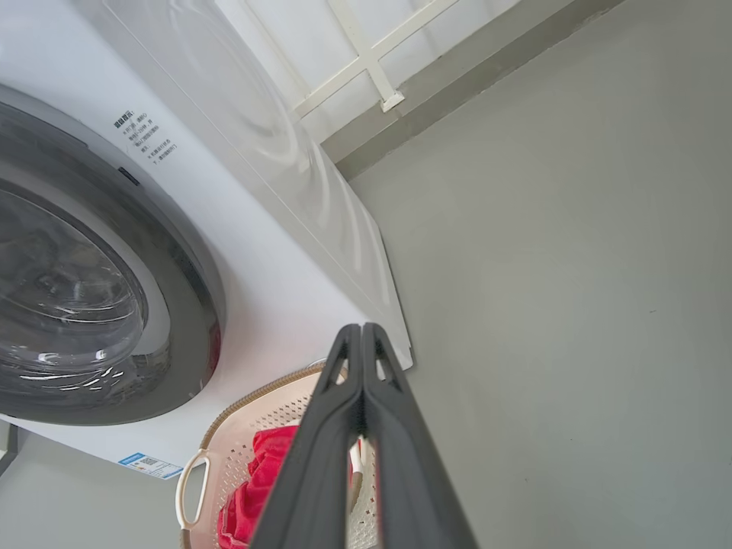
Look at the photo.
From the camera's viewpoint, the closer of the spot at x=162, y=270 and the spot at x=671, y=289 is the spot at x=162, y=270.
Comparing the spot at x=437, y=202 with the spot at x=76, y=335, the object at greater depth is the spot at x=437, y=202.
The distance from the camera to the spot at x=423, y=155 comes out to 114 cm.
The camera is separated from the spot at x=354, y=140 by 130 cm.
The real-world distance between the spot at x=437, y=202 and the spot at x=671, y=289 is approximately 53 cm.
